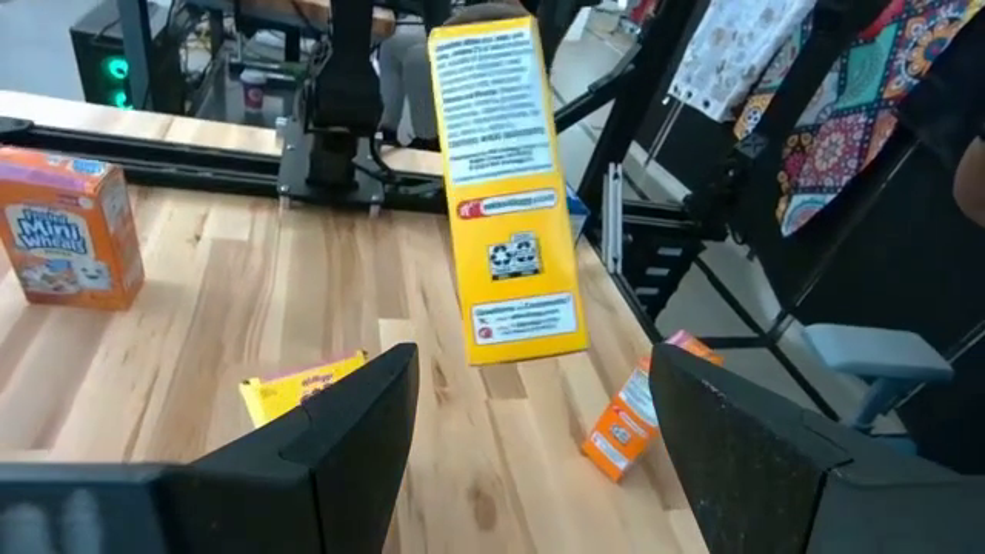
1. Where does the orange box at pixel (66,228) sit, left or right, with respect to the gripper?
Left.
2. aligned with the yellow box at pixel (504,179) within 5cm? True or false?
True.
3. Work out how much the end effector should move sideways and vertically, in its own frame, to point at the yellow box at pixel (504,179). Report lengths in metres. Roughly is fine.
0.01m to the left, then 0.03m up.
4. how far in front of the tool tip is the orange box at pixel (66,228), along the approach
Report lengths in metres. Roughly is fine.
0.26m.
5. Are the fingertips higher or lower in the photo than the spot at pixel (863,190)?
Lower.
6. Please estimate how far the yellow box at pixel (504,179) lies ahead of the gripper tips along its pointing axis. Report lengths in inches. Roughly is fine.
3in.
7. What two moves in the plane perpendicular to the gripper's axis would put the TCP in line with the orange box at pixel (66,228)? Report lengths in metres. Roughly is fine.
0.33m to the left, then 0.03m down.
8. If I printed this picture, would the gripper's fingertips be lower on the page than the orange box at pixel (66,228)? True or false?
True.
